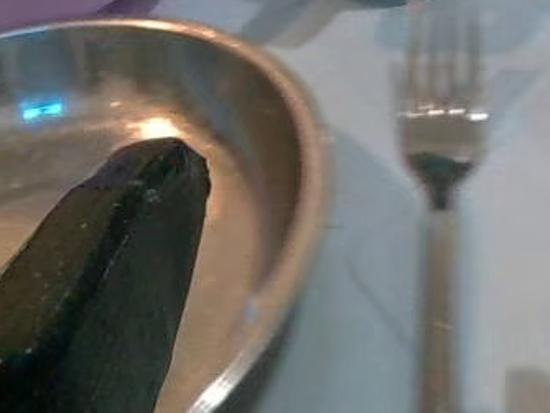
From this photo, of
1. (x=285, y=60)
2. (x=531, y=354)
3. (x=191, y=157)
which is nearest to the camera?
(x=191, y=157)

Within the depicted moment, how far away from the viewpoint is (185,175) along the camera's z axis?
9.4 cm

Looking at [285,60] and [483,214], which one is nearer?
[483,214]

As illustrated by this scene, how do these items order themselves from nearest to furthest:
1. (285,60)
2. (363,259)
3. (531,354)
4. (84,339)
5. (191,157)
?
(84,339), (191,157), (531,354), (363,259), (285,60)

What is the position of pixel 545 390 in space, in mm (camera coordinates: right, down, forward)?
(55, 37, 134)

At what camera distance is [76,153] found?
0.20 metres

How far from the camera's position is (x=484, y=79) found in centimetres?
21.1

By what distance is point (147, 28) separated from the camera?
0.652 feet

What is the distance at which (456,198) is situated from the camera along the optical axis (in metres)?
0.17

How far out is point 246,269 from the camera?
0.527 ft

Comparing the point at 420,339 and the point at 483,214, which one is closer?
the point at 420,339

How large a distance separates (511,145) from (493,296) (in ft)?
0.18

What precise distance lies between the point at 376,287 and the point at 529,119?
77 mm

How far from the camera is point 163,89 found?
0.658ft

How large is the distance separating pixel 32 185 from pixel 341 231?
0.09 metres

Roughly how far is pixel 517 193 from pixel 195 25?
0.10 metres

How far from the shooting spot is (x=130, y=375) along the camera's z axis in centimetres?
7.8

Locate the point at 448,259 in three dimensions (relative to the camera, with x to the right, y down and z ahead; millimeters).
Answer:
(42, 13, 160)

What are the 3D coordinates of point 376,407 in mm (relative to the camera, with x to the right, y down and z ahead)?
(21, 40, 137)

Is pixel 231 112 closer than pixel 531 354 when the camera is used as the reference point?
No

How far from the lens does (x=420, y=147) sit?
18.1cm

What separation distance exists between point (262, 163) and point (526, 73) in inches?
3.89
